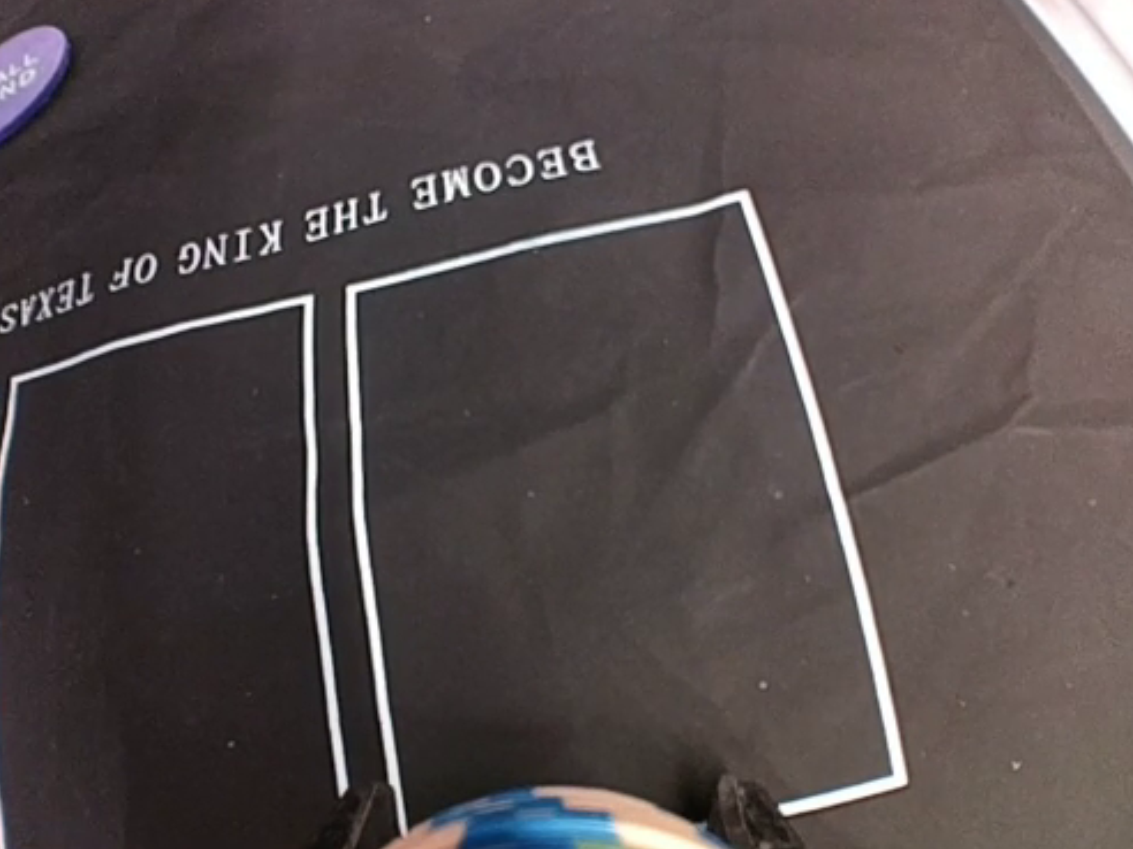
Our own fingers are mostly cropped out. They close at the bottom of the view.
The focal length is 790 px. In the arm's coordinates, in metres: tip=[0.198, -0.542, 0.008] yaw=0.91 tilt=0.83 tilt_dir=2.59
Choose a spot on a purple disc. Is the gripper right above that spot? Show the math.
Purple disc: pixel (3, 90)
Going straight down, the gripper lands at: (555, 822)
Offset right in the image ≈ -0.156 m
Offset up in the image ≈ 0.165 m
Image right, in the arm's axes = (cos(yaw), sin(yaw)) = (cos(0.91), sin(0.91)) = (0.614, 0.790)
Image up, in the arm's axes = (-sin(yaw), cos(yaw)) = (-0.790, 0.614)
Move = offset right · image right + offset up · image up = -0.156 · (0.614, 0.790) + 0.165 · (-0.790, 0.614) = (-0.226, -0.022) m
Goal = tip + move = (0.198, -0.542) + (-0.226, -0.022) = (-0.028, -0.564) m
Length of the move = √((-0.226)² + (-0.022)²) = 0.227 m
Lined up (within 0.02 m)? 0.227 ≥ 0.02, so no
